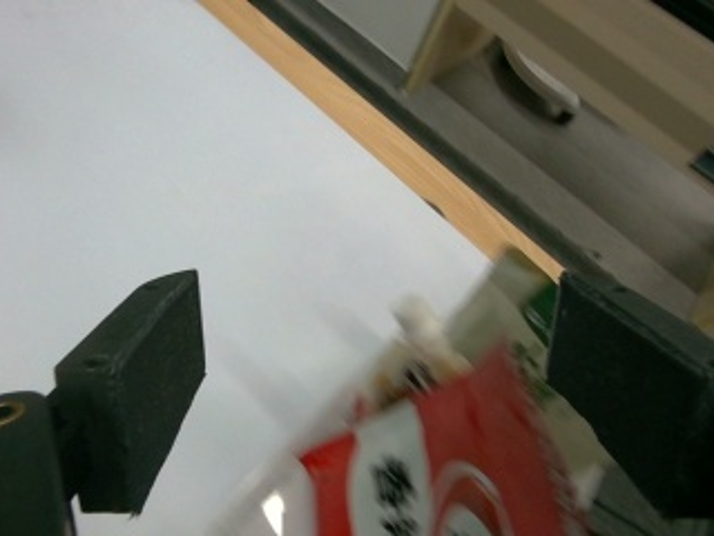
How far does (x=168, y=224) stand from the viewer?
396 mm

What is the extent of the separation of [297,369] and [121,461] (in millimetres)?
301

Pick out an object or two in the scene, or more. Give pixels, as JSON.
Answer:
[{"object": "white cap", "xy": [413, 320]}, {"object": "red pouch", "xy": [442, 470]}]

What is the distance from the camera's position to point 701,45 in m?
1.119

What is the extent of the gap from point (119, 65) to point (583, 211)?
1467 mm

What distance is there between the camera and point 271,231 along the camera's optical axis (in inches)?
16.73

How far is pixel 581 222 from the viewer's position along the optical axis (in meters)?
1.549

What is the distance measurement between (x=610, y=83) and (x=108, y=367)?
1.479m

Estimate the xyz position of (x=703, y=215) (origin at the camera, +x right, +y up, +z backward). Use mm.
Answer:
(1235, 187, -1777)

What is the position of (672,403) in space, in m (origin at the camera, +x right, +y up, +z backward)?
(0.045, -0.019, -0.071)

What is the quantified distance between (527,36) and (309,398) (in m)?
1.335

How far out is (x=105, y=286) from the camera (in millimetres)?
350

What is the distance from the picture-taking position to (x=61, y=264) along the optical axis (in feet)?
1.142

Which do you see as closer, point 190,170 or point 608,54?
point 190,170

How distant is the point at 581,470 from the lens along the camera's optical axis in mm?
292

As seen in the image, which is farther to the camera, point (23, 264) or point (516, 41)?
point (516, 41)

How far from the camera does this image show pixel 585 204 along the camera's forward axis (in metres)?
1.607

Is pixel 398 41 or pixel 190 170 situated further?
pixel 398 41
